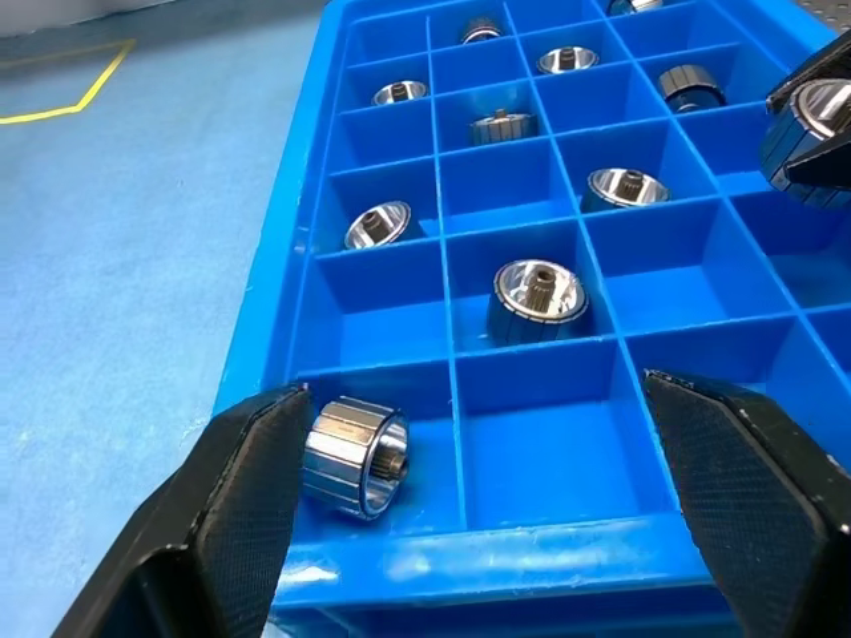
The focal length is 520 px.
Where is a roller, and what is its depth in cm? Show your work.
Pixel: (353, 456)
Opposite edges: (342, 512), (369, 404)
Size in the image = √((369 − 342)² + (512 − 404)²) = 111 px
Real size ≈ 3.3 cm
Depth = focal length × real size ÷ size in the image = 520 × 3.3 ÷ 111 = 15.5 cm
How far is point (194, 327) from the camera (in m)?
0.255
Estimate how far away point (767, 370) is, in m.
0.168
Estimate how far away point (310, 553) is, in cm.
11.4
